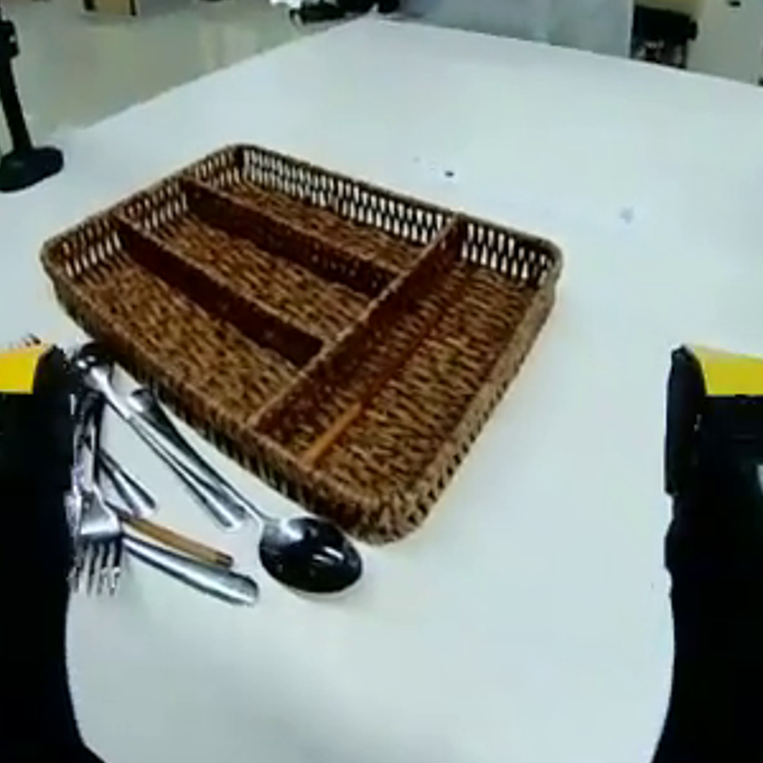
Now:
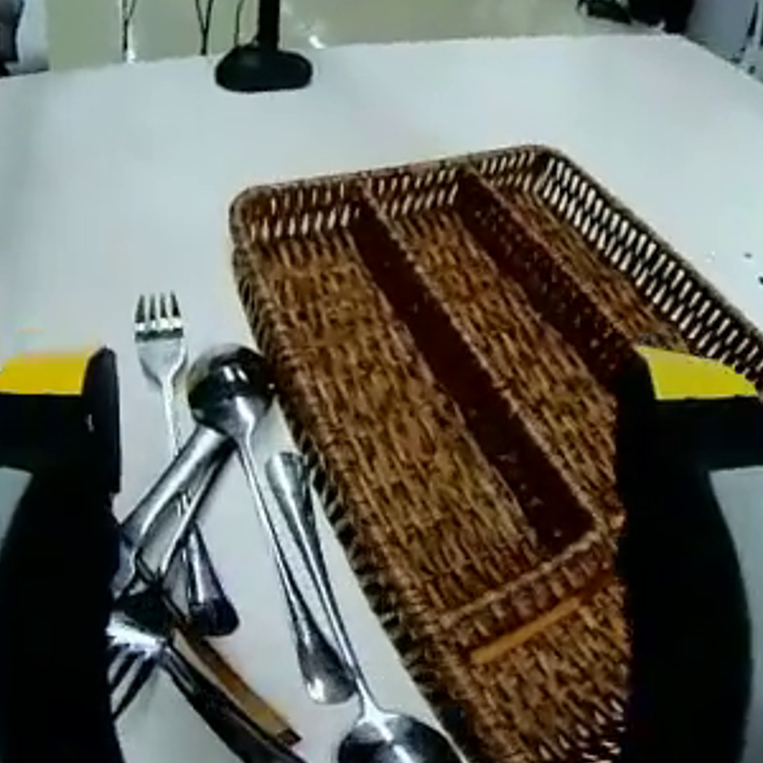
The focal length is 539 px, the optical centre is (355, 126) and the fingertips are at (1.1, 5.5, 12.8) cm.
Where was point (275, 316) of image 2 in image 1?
[100, 312]
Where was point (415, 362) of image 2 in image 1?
[193, 308]
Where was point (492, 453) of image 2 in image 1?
[260, 340]
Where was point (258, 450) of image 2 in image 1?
[118, 395]
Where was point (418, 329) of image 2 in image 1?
[188, 290]
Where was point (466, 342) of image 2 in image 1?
[223, 284]
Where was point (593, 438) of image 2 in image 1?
[331, 311]
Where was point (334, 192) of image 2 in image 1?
[101, 225]
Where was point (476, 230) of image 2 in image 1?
[210, 218]
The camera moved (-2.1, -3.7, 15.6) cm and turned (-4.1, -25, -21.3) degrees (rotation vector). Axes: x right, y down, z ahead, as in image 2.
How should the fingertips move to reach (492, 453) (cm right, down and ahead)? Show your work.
Same point in image 1: (260, 340)
Lens distortion: too large to triangulate
Estimated depth ≈ 21.8 cm
Right of the camera ≈ 6.5 cm
Down from the camera ≈ 15.7 cm
From the fingertips = (right, down, depth) - fingertips = (6.5, 15.7, 21.8) - (1.1, 5.5, 12.8) = (5.4, 10.2, 9.0) cm
Between the fingers? no
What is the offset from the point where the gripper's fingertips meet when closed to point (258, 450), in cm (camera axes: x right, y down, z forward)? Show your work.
Same point in image 1: (118, 395)
Lens distortion: too large to triangulate
Estimated depth ≈ 22.2 cm
Right of the camera ≈ -4.7 cm
Down from the camera ≈ 15.6 cm
From the fingertips = (right, down, depth) - fingertips = (-4.7, 15.6, 22.2) - (1.1, 5.5, 12.8) = (-5.8, 10.1, 9.4) cm
Between the fingers? no
